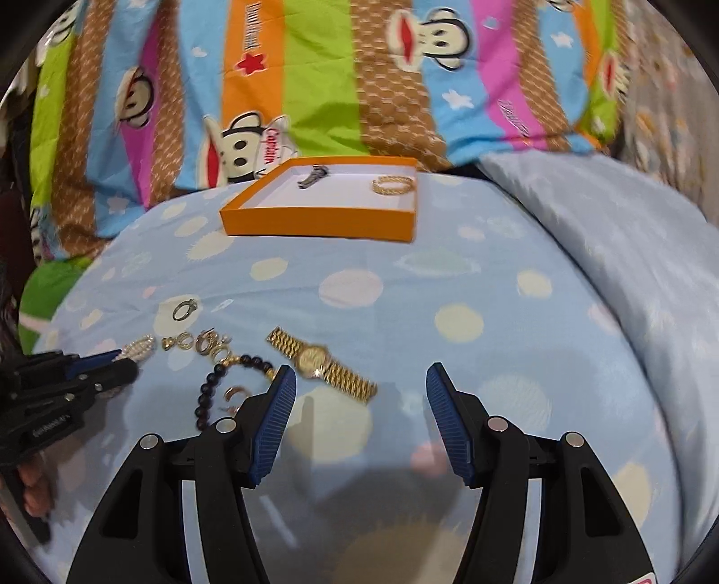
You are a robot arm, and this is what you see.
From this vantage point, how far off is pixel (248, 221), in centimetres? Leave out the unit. 26.7
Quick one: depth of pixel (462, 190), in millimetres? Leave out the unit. 353
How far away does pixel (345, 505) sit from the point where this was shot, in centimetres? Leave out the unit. 10.4
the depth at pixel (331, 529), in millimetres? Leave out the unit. 96
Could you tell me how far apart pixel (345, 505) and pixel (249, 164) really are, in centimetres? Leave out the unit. 53.0
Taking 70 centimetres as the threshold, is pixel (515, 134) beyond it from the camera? no
